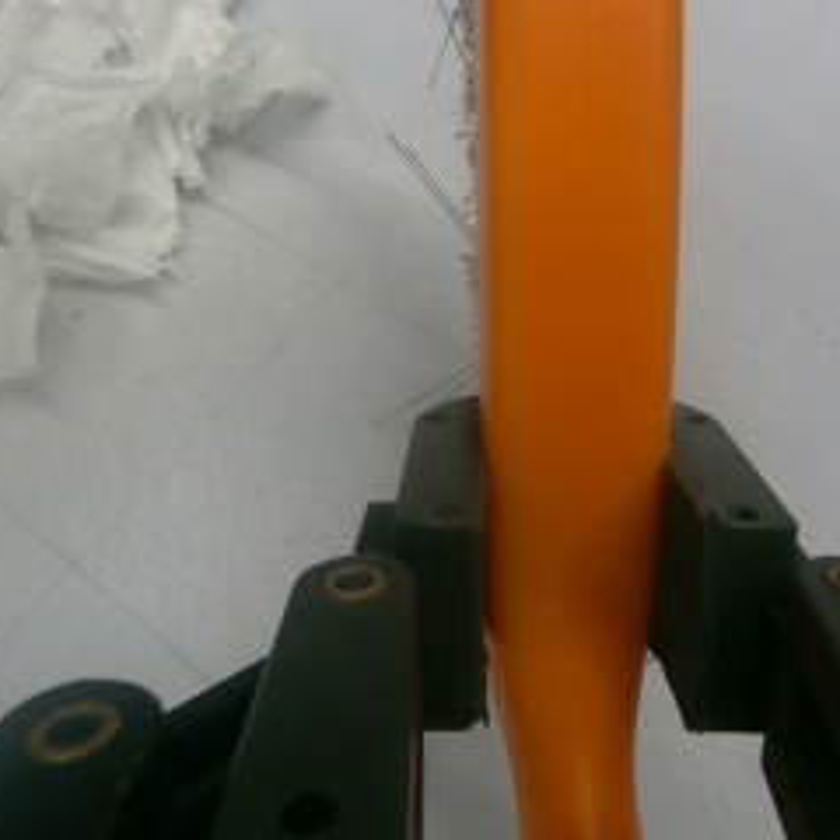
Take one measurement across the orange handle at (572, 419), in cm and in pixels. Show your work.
Physical size ≈ 2.1 cm
Edges: (484, 419), (670, 419)
Apparent size = 670 - 484 = 186 px
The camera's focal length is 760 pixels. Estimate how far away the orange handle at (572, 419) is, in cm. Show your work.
Depth = focal length · physical size / apparent size = 760 · 2.1 / 186 = 8.6 cm
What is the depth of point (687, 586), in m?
0.080
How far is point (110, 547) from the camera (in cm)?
16.8
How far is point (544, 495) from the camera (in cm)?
8.8
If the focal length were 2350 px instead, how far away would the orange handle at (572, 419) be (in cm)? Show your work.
Depth = focal length · physical size / apparent size = 2350 · 2.1 / 186 = 26.5 cm
